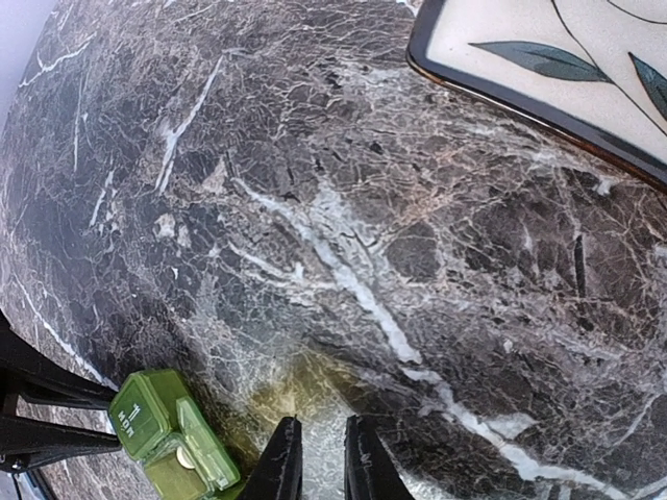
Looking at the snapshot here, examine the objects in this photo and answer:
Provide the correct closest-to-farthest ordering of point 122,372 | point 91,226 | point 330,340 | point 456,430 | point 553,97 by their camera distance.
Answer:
1. point 553,97
2. point 456,430
3. point 330,340
4. point 122,372
5. point 91,226

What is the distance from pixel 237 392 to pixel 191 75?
0.482ft

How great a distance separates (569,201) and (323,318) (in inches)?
3.28

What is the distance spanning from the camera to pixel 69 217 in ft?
0.670

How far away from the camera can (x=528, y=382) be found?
8.5 cm

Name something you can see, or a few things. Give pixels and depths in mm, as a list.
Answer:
- leaf-patterned plate [542, 52]: 74 mm

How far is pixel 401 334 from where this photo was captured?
102mm

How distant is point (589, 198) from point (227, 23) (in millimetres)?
168

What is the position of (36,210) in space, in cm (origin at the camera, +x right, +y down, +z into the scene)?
(-25.0, -3.5, 24.1)

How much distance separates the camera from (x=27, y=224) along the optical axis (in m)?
0.253

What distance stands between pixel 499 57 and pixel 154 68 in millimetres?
179

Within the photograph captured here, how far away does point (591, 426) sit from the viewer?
0.243ft

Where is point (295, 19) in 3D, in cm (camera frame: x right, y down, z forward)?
(-1.2, -9.7, 12.8)

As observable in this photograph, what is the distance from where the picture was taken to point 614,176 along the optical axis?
0.251 ft

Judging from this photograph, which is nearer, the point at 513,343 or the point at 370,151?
the point at 513,343

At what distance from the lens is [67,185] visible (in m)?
0.210

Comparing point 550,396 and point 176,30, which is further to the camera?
point 176,30

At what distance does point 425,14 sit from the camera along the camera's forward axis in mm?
85
